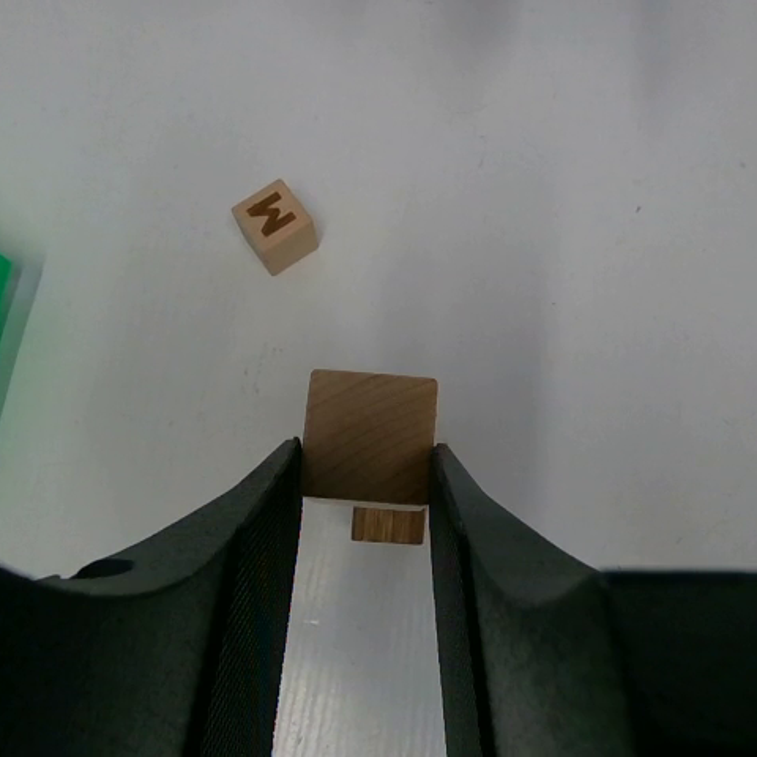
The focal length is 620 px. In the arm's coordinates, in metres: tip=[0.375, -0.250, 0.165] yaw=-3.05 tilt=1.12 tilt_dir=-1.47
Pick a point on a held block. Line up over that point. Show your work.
Held block: at (371, 434)
Where the gripper would land: (365, 455)
Gap right in the picture ≈ 0.001 m
Gap up in the picture ≈ 0.003 m
Picture right, in the arm's axes = (cos(yaw), sin(yaw)) = (cos(-3.05), sin(-3.05)) = (-0.996, -0.091)
Picture up, in the arm's axes = (-sin(yaw), cos(yaw)) = (0.091, -0.996)
Move = gap right × picture right + gap up × picture up = 0.001 × (-0.996, -0.091) + 0.003 × (0.091, -0.996) = (-0.001, -0.003) m
New position = tip + move = (0.375, -0.250) + (-0.001, -0.003) = (0.374, -0.253) m
Length of the move = √((-0.001)² + (-0.003)²) = 0.003 m
Already lined up (within 0.02 m)? 0.003 < 0.02, so yes
